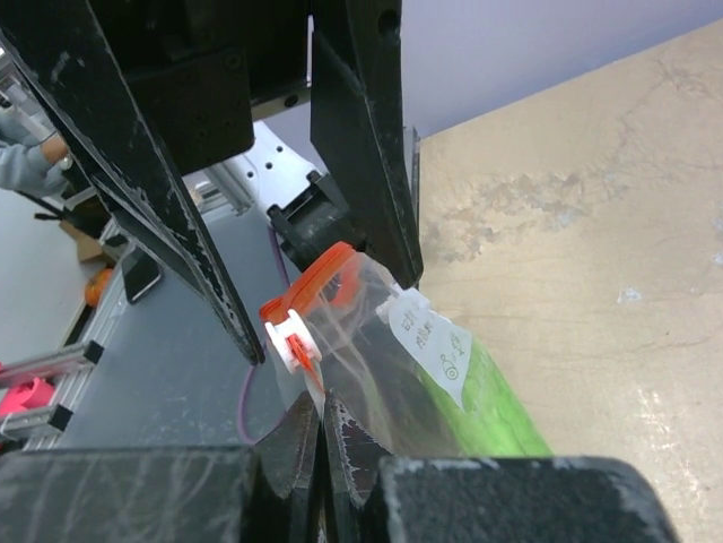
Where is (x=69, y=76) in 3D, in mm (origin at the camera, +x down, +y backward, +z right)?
(-44, -105, -65)

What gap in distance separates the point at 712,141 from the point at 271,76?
453 mm

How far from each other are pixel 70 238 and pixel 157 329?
2.473 meters

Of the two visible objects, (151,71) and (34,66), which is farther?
(151,71)

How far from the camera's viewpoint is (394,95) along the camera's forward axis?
0.146 m

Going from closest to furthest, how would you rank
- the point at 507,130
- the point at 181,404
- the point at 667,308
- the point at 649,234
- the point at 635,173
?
the point at 667,308 < the point at 649,234 < the point at 635,173 < the point at 181,404 < the point at 507,130

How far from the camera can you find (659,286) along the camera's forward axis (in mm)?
395

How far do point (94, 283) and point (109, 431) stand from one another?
2437mm

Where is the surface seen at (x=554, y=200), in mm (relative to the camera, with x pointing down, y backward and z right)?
(-71, -506, 192)

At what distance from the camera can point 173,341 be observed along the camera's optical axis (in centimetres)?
65.7

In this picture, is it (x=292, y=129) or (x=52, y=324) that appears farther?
(x=52, y=324)

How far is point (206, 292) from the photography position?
0.138m

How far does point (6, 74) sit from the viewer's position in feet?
3.348

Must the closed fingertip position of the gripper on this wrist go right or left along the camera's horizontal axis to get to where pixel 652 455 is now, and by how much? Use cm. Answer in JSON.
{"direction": "right", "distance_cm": 19.8}

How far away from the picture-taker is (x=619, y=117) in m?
0.536

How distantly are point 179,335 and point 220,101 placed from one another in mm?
561

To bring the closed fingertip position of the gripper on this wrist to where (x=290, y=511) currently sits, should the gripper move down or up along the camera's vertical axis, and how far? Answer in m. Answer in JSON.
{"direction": "up", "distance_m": 0.017}

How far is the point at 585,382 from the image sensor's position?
0.373 meters

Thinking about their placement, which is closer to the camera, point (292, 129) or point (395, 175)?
point (395, 175)

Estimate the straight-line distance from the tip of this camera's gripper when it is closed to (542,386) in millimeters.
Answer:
291

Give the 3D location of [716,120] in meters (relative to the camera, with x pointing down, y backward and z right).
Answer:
(-0.139, -0.474, 0.328)

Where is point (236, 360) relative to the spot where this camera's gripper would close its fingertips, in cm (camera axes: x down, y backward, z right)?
(6.7, -42.5, -13.6)

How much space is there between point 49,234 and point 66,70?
118.73 inches

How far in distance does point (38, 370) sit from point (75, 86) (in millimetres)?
833

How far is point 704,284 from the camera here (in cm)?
38.0

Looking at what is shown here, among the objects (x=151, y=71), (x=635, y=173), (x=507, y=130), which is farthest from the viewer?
(x=507, y=130)

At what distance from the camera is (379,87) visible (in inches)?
5.61
